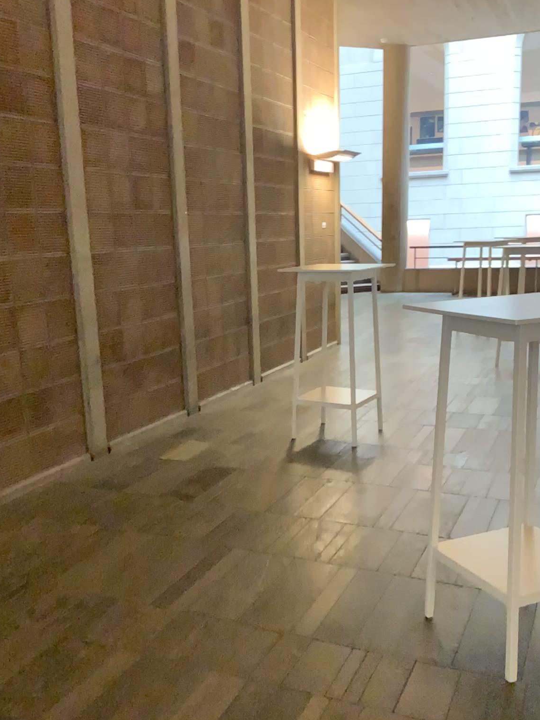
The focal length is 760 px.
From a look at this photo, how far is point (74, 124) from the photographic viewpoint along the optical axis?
15.5 feet

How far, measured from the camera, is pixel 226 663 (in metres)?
2.55

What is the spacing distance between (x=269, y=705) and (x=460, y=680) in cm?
63

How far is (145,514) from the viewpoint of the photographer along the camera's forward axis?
3.91m

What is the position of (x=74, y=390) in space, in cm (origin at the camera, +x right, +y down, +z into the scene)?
(-122, 19, 472)

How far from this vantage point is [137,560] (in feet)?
11.1

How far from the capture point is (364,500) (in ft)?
13.3

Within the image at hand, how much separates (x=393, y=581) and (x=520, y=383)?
1.20 meters

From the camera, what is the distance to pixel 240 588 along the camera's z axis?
121 inches

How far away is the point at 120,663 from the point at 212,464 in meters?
2.12

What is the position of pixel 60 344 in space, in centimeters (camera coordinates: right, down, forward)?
(-128, -9, 461)

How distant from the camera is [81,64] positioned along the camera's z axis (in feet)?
15.6

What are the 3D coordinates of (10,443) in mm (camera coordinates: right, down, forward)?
(-1448, 466, 4207)

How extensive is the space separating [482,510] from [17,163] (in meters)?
3.08

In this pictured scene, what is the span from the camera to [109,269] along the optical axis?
498 cm

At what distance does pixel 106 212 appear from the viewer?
497 cm

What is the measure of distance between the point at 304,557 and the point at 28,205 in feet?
8.19
